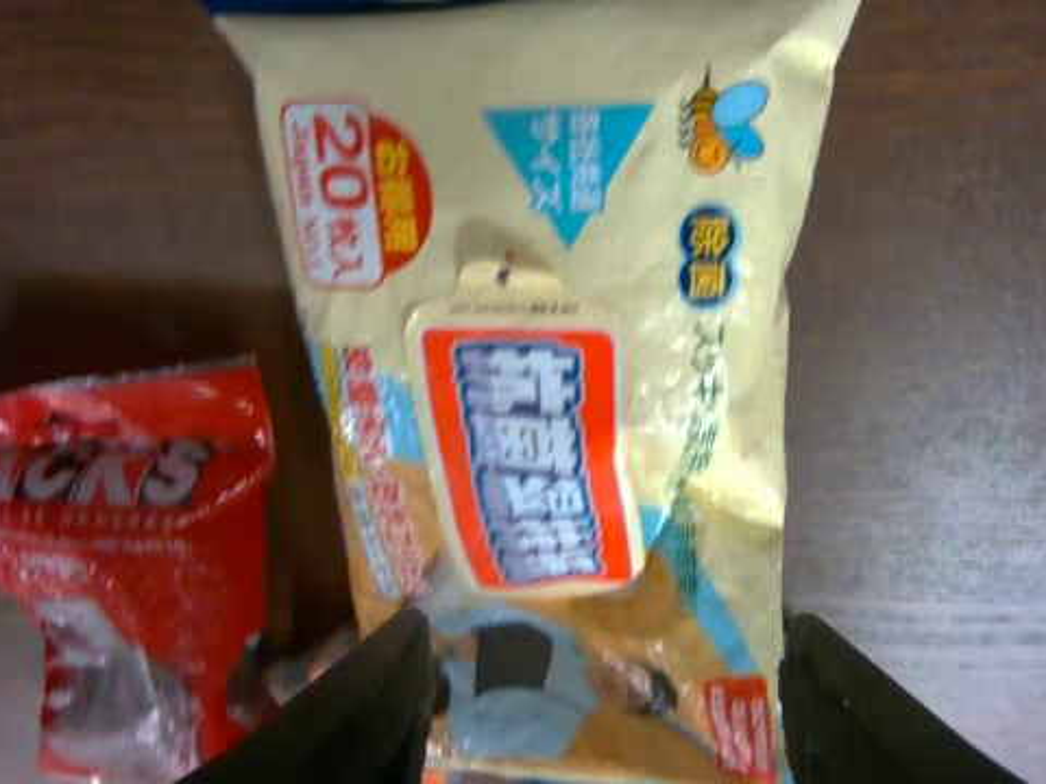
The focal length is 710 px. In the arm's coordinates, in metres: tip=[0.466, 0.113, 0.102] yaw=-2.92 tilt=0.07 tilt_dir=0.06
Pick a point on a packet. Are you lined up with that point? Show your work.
Packet: at (565, 373)
Where the gripper would land: (624, 436)
Gap right in the image ≈ -0.012 m
Gap up in the image ≈ 0.014 m
Image right, in the arm's axes = (cos(yaw), sin(yaw)) = (cos(-2.92), sin(-2.92)) = (-0.976, -0.220)
Image up, in the arm's axes = (-sin(yaw), cos(yaw)) = (0.220, -0.976)
Move = gap right × image right + gap up × image up = -0.012 × (-0.976, -0.220) + 0.014 × (0.220, -0.976) = (0.015, -0.011) m
New position = tip + move = (0.466, 0.113) + (0.015, -0.011) = (0.481, 0.102) m
Length of the move = √(0.015² + (-0.011)²) = 0.019 m
Lined up (within 0.02 m)? 0.019 < 0.02, so yes
